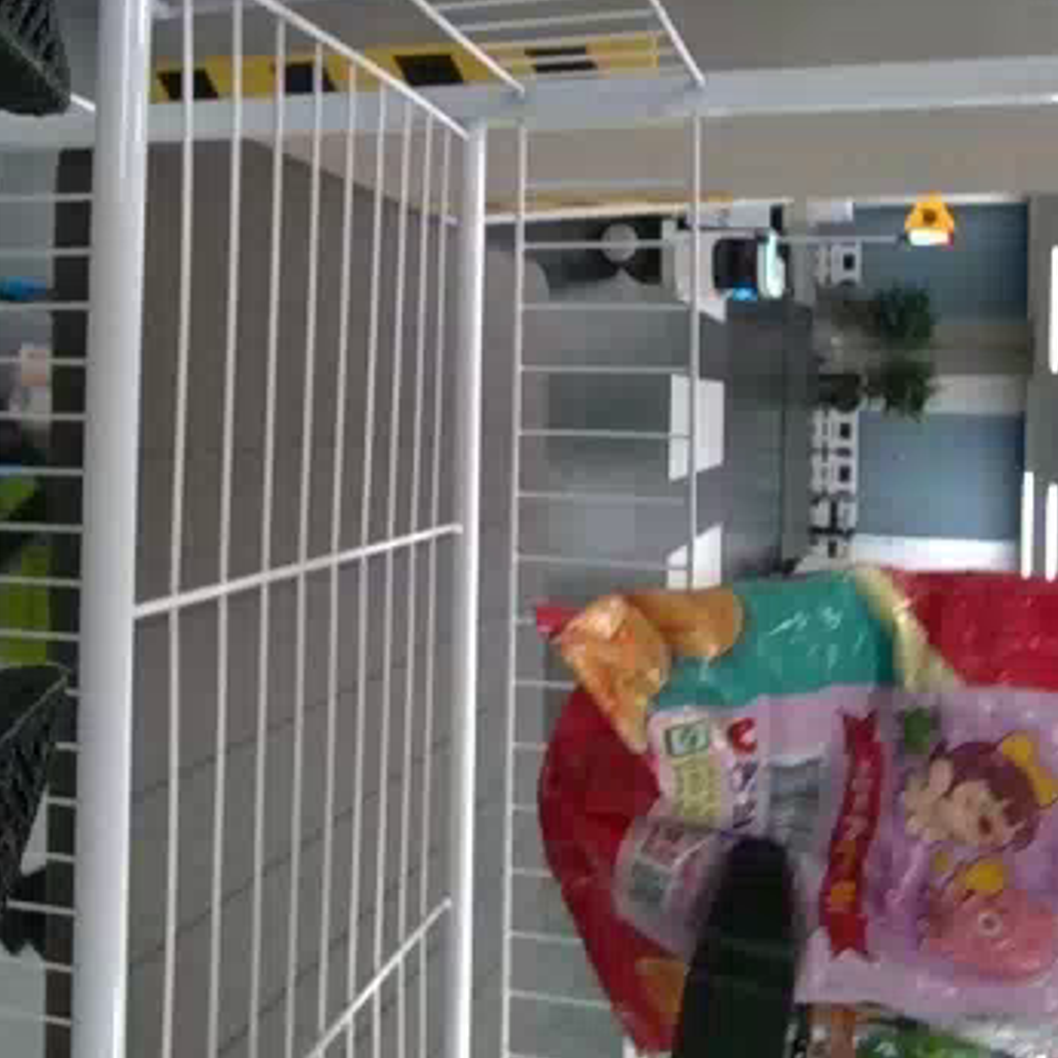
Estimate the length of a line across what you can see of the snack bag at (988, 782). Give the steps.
Real span ~ 12.3 cm
Opposite edges: (979, 1044), (996, 575)
Span in pixels = sqrt((996 - 979)**2 + (1044 - 575)**2) = 469 px
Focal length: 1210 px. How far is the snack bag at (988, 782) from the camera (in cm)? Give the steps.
Depth = focal length * real span / span in pixels = 1210 * 12.3 / 469 = 31.7 cm
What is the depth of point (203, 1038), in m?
0.652
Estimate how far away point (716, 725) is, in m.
0.313
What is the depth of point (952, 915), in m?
0.300
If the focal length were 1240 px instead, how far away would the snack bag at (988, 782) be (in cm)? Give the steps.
Depth = focal length * real span / span in pixels = 1240 * 12.3 / 469 = 32.5 cm
